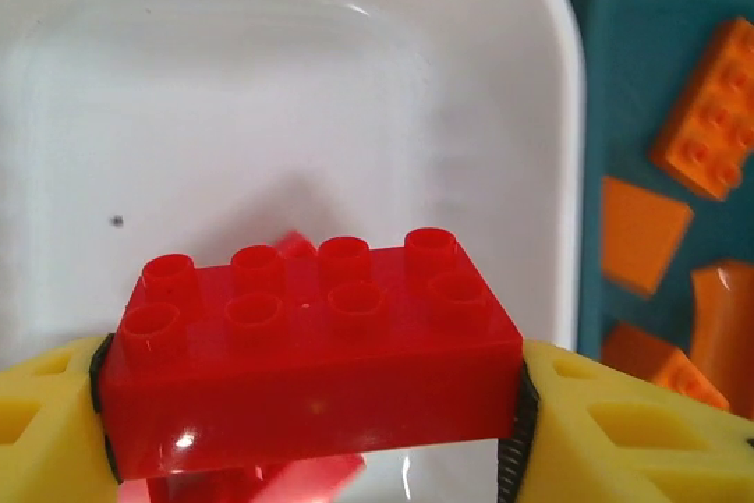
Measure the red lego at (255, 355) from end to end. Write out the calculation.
Physical span ≈ 6.0 cm
Endpoints: (101, 373), (514, 326)
Span in pixels = √((514 − 101)² + (373 − 326)²) = 416 px
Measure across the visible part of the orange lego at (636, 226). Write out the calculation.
Physical span ≈ 3.4 cm
Endpoints: (617, 281), (650, 191)
Span in pixels = √((650 − 617)² + (281 − 191)²) = 96 px
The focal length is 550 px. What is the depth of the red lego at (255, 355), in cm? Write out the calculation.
Depth = focal length × physical span / span in pixels = 550 × 6.0 / 416 = 7.9 cm
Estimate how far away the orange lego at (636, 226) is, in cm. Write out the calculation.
Depth = focal length × physical span / span in pixels = 550 × 3.4 / 96 = 19.5 cm
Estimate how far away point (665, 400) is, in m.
0.069
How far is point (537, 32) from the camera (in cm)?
13.7
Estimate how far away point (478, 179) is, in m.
0.165
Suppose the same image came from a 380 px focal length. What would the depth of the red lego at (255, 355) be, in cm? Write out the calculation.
Depth = focal length × physical span / span in pixels = 380 × 6.0 / 416 = 5.5 cm
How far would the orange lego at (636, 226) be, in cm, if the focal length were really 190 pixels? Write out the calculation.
Depth = focal length × physical span / span in pixels = 190 × 3.4 / 96 = 6.7 cm
